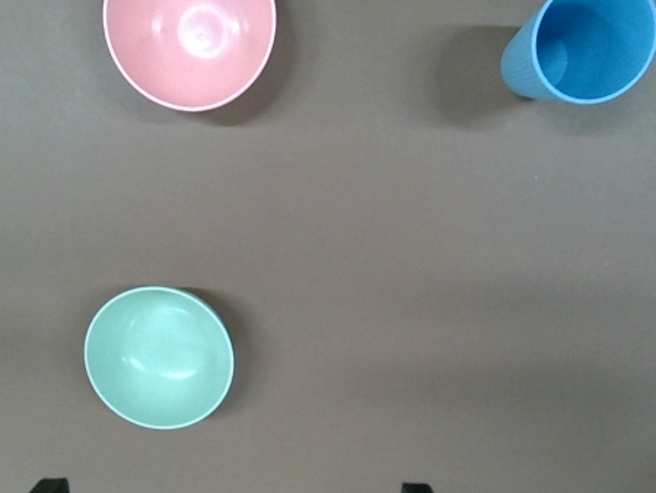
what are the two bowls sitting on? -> they're sitting on a plain grey-brown surface.
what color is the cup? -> the cup is blue.
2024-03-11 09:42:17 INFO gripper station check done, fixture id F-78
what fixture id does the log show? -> the log shows fixture id F-78.
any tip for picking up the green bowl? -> pinch it gently by the rim
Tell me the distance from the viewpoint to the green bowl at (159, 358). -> about 537 mm
